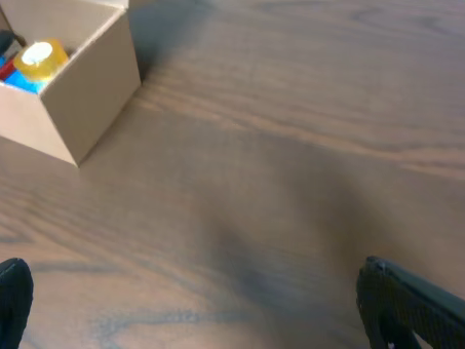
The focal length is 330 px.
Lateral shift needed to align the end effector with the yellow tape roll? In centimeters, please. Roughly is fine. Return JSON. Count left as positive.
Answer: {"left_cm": 16}
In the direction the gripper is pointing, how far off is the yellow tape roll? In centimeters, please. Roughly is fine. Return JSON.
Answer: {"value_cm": 28}
